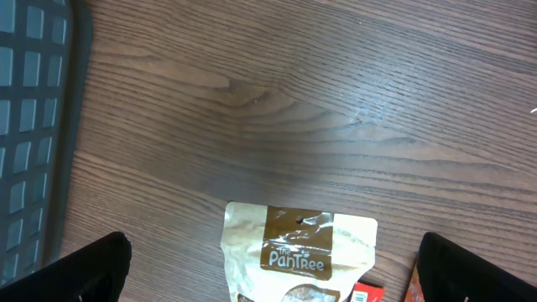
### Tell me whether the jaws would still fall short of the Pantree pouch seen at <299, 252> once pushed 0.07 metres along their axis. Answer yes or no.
Yes

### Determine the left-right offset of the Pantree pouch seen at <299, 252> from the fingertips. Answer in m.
0.030 to the right

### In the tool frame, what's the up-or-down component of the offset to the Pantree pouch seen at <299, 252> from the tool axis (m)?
0.137 down

